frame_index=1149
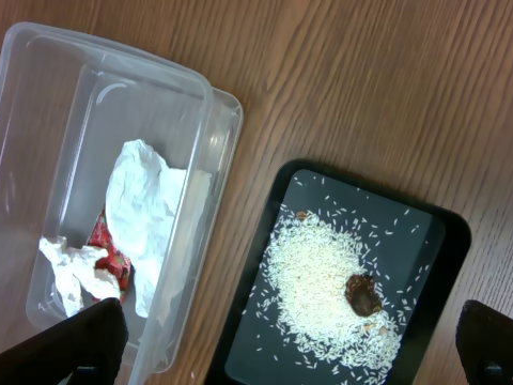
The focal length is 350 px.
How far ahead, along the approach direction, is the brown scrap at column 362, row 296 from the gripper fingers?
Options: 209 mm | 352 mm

209 mm

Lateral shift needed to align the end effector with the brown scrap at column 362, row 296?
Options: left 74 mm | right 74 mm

right 74 mm

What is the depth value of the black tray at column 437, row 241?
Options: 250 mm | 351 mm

351 mm

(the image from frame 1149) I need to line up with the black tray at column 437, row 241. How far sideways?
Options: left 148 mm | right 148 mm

right 148 mm

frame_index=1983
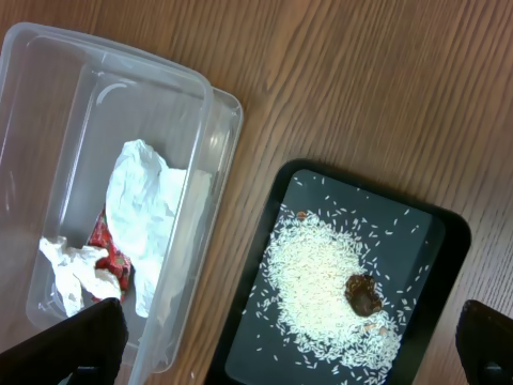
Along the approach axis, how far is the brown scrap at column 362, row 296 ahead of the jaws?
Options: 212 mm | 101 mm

212 mm

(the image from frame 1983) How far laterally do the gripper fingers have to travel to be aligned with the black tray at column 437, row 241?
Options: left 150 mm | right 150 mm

right 150 mm

